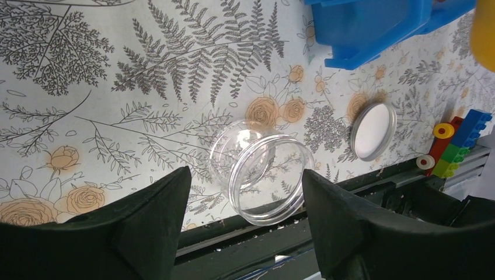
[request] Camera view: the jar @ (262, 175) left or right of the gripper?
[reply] right
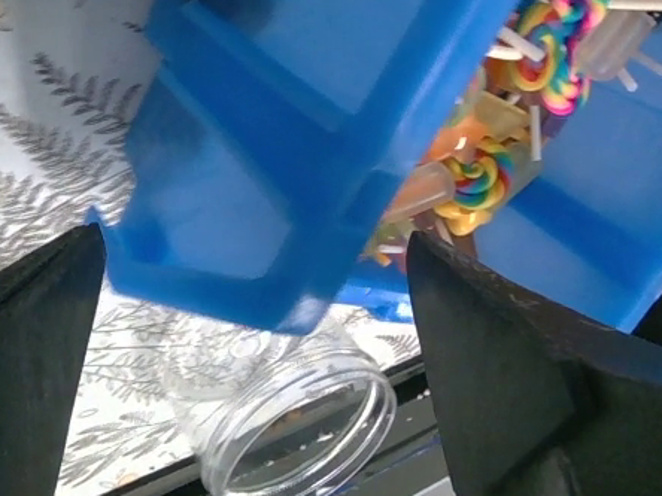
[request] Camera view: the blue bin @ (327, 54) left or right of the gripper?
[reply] right
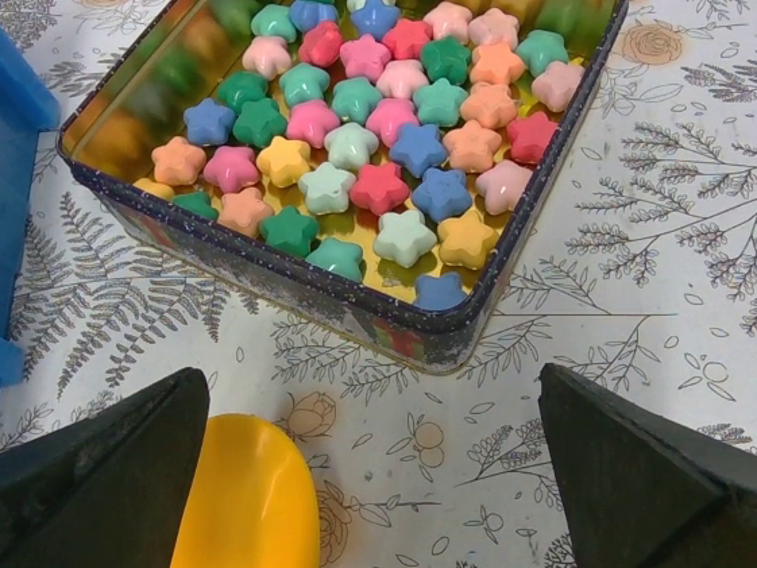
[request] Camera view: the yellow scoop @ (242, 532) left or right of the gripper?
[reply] left
